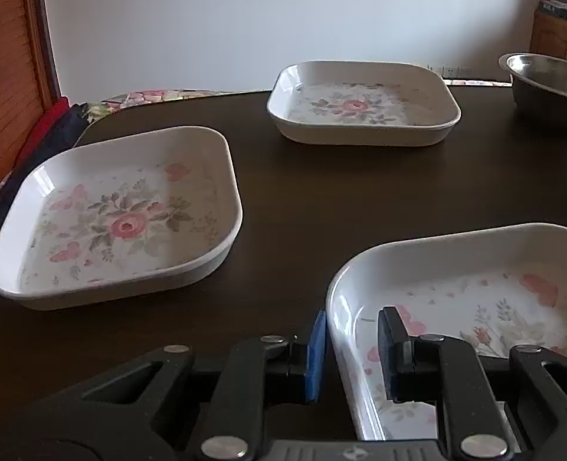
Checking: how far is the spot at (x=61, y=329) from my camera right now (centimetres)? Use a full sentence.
Looking through the camera, the spot at (x=61, y=329) is about 19.4 cm away.
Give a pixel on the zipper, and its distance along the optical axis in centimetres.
I can't spot any zipper.
